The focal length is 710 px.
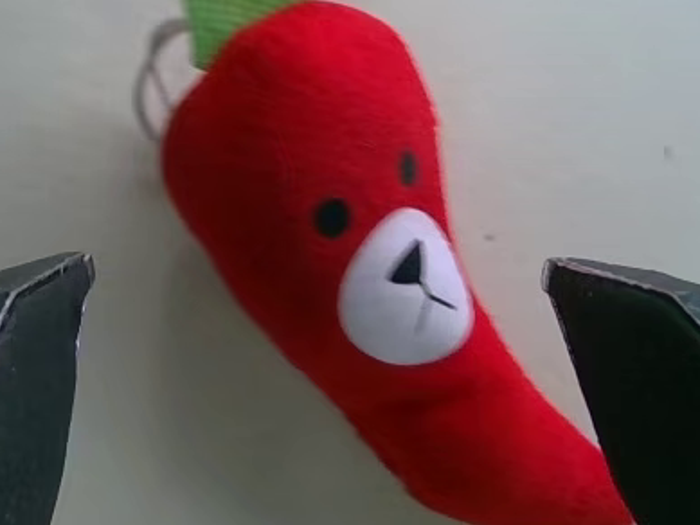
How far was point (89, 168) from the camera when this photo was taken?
12.5cm

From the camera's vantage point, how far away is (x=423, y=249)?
0.399 feet

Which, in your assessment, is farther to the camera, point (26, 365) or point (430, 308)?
point (430, 308)

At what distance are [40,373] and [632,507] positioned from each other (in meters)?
0.071

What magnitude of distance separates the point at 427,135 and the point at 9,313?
0.078 meters

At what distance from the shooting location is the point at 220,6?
12.7 centimetres

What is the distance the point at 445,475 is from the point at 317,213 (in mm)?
55

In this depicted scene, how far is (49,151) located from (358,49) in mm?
59

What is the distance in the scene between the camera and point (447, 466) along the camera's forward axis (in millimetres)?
133

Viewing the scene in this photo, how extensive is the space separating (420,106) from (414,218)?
20mm

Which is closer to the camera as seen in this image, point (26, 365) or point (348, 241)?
point (26, 365)

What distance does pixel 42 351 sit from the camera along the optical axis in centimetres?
7.9

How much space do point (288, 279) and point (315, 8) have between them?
0.150ft

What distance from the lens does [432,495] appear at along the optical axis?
5.33 inches

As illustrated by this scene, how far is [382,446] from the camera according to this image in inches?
5.29

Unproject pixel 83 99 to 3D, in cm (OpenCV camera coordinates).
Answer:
(-5.0, -3.0, 12.5)

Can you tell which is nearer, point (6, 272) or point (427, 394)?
point (6, 272)

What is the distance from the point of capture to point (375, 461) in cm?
14.1

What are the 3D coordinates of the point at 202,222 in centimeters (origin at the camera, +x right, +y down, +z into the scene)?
(-2.5, -0.7, 11.7)

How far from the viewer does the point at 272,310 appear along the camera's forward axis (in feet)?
0.399

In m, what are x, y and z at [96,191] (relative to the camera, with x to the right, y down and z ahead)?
(-0.046, -0.013, 0.125)
